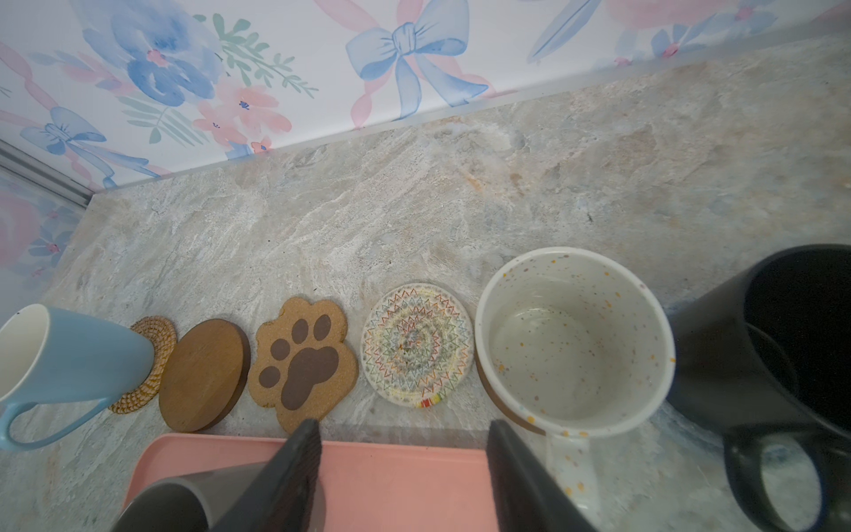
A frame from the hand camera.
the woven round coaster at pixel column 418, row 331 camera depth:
11 inches
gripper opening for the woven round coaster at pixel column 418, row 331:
4 inches
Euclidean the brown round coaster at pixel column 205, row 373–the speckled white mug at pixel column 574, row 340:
14 inches
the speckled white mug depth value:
9 inches
